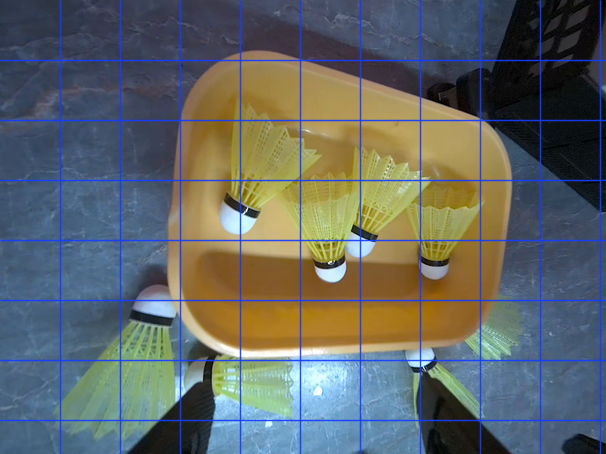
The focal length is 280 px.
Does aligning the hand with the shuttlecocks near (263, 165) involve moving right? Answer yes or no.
no
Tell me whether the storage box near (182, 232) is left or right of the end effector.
For the storage box near (182, 232), it's left.
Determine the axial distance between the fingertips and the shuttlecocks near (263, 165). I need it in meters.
Estimated 0.112 m.
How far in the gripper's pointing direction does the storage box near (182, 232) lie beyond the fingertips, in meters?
Roughly 0.070 m.
